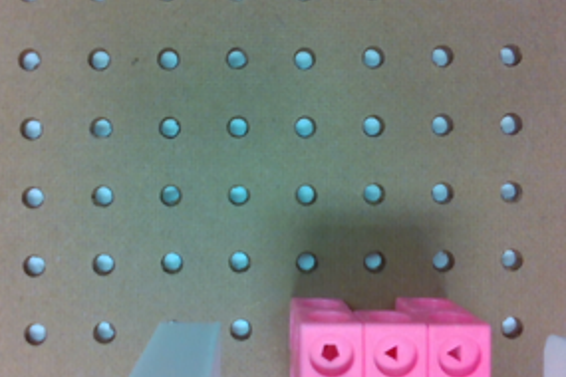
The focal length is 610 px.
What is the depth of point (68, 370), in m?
0.222
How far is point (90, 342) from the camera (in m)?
0.222
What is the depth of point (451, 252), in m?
0.224
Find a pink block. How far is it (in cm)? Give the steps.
Location: (394, 338)
Edges: (364, 350), (425, 350)
Span in the image = 425 - 364 = 61 px
Actual span: about 1.8 cm
Distance = focal length * actual span / span in the image = 610 * 1.8 / 61 = 18.0 cm
